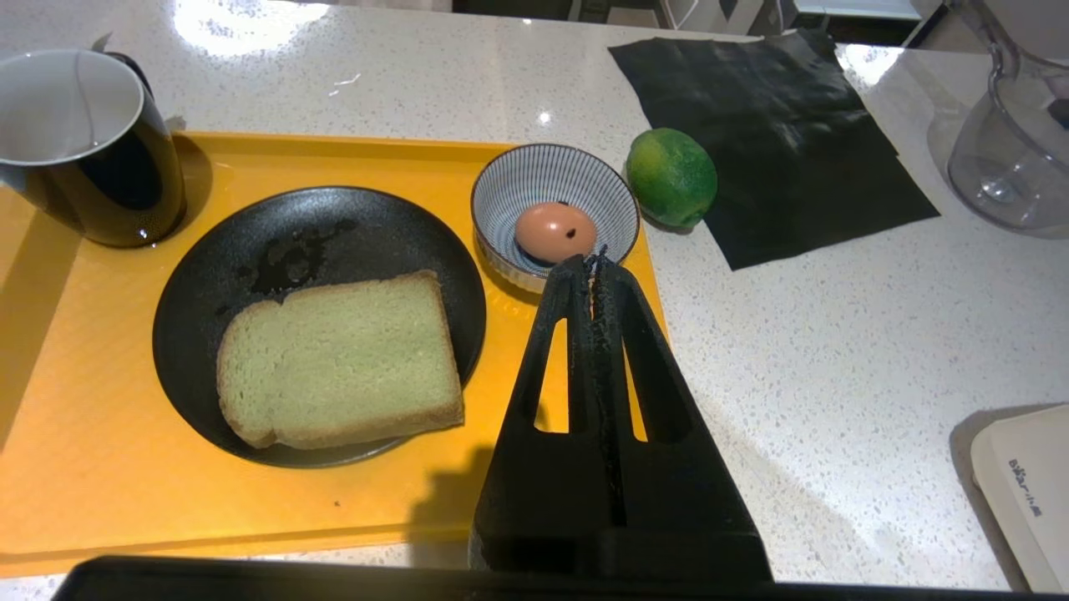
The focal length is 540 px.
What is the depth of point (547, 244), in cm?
37.4
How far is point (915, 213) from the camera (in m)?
0.509
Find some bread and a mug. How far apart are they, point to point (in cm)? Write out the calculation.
Bread: at (336, 366), depth ≈ 31.7 cm
Mug: at (53, 140), depth ≈ 33.1 cm
Gap across the image ≈ 22.8 cm
Depth gap = 33.1 − 31.7 = 1.4 cm
Straight-line distance = √(gap across the image² + depth gap²) = √(22.8² + 1.4²) = 22.8 cm
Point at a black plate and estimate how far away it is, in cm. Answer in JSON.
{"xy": [317, 236], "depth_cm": 38.4}
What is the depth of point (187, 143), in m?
0.404
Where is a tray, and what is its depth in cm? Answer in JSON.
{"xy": [120, 485], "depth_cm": 29.6}
